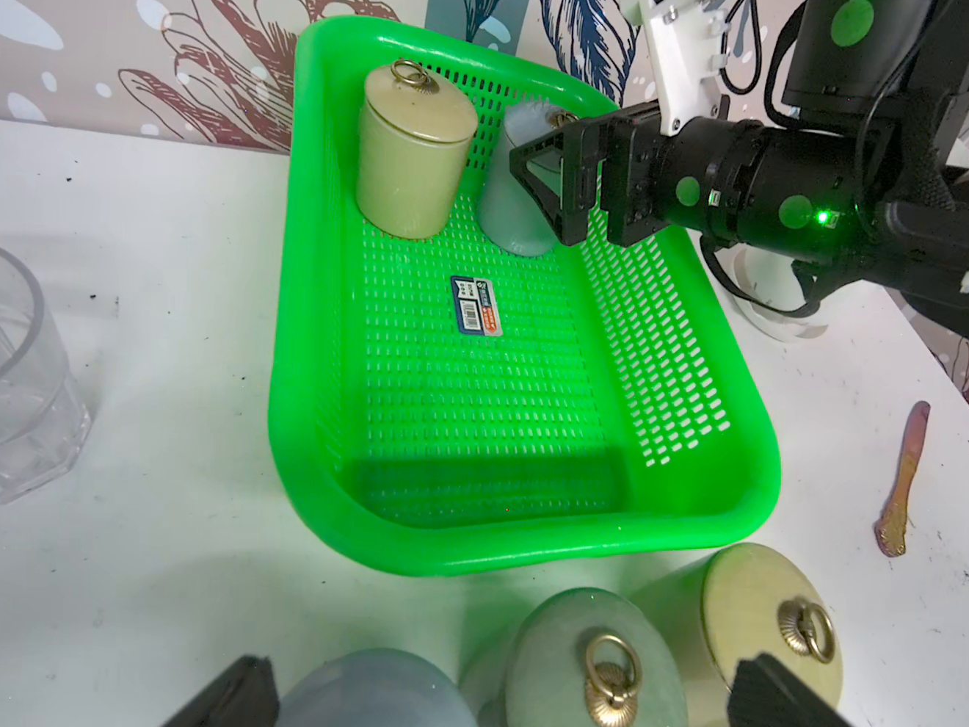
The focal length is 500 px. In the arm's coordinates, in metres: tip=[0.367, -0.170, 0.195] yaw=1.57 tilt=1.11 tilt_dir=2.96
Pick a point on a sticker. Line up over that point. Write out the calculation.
Sticker: at (473, 295)
Going straight down, the gripper lands at: (415, 711)
Error right in the picture ≈ 0.034 m
Error up in the picture ≈ 0.268 m
Picture right, in the arm's axes = (cos(yaw), sin(yaw)) = (cos(1.57), sin(1.57)) = (0.001, 1.000)
Picture up, in the arm's axes = (-sin(yaw), cos(yaw)) = (-1.000, 0.001)
Move = error right × picture right + error up × picture up = 0.034 × (0.001, 1.000) + 0.268 × (-1.000, 0.001) = (-0.268, 0.034) m
Goal = tip + move = (0.367, -0.170) + (-0.268, 0.034) = (0.099, -0.136) m
Length of the move = √((-0.268)² + 0.034²) = 0.270 m
Already lined up (within 0.02 m)? 0.270 ≥ 0.02, so no
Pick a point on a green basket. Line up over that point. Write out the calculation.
Green basket: at (581, 435)
Going straight down, the gripper lands at: (415, 711)
Error right in the picture ≈ 0.120 m
Error up in the picture ≈ 0.168 m
Picture right, in the arm's axes = (cos(yaw), sin(yaw)) = (cos(1.57), sin(1.57)) = (0.001, 1.000)
Picture up, in the arm's axes = (-sin(yaw), cos(yaw)) = (-1.000, 0.001)
Move = error right × picture right + error up × picture up = 0.120 × (0.001, 1.000) + 0.168 × (-1.000, 0.001) = (-0.168, 0.120) m
Goal = tip + move = (0.367, -0.170) + (-0.168, 0.120) = (0.199, -0.050) m
Length of the move = √((-0.168)² + 0.120²) = 0.206 m
Already lined up (within 0.02 m)? 0.206 ≥ 0.02, so no
